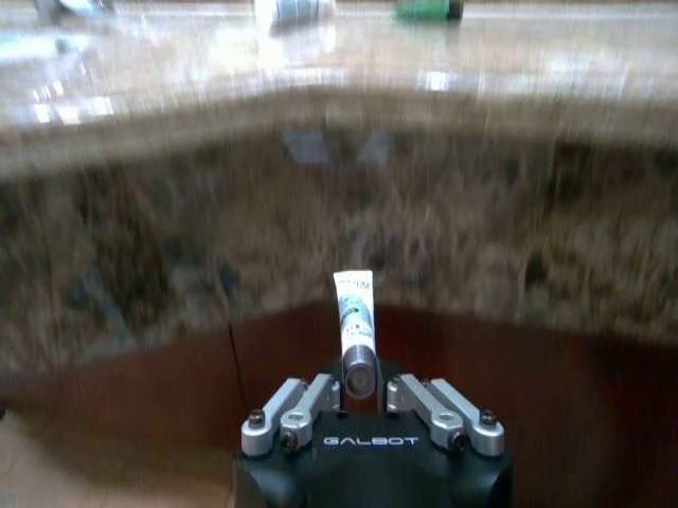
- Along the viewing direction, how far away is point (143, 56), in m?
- Approximately 0.369 m.
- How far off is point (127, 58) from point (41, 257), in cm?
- Approximately 17.5 cm.
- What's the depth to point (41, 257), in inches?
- Approximately 13.0 in.
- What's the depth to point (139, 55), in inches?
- Approximately 14.7 in.
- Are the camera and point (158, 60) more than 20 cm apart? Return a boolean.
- True
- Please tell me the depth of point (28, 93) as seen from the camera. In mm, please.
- Approximately 288 mm.
